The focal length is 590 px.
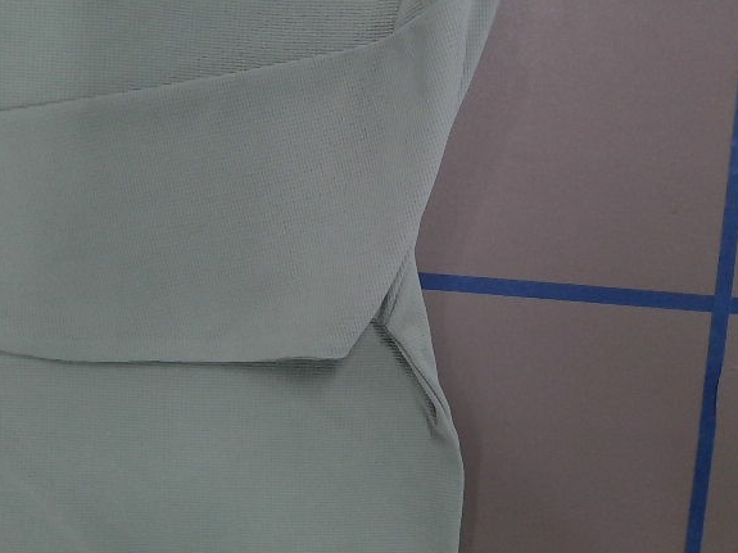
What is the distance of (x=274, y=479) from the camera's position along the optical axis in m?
0.350

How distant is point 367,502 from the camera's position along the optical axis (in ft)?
1.154

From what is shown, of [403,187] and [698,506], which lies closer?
[403,187]

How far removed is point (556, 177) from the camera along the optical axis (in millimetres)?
343

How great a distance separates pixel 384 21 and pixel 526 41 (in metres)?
0.083

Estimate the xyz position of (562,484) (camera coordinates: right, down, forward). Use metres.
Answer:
(0.115, 0.124, 0.354)

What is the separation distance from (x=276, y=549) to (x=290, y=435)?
0.225ft

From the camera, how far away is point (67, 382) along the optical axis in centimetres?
34.6

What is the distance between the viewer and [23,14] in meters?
0.334

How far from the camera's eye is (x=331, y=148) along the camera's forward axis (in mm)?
340

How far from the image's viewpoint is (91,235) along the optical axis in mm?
340

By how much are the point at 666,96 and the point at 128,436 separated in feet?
1.211

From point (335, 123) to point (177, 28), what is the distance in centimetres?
10.4

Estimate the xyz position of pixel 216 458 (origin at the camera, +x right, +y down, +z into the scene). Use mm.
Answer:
(-89, 106, 349)

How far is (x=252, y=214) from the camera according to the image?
34.1cm

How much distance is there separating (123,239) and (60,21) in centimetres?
12.8

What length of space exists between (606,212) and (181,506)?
0.302 m

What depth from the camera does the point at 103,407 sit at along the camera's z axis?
34.7 cm

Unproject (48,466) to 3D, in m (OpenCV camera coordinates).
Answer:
(-0.187, 0.111, 0.350)
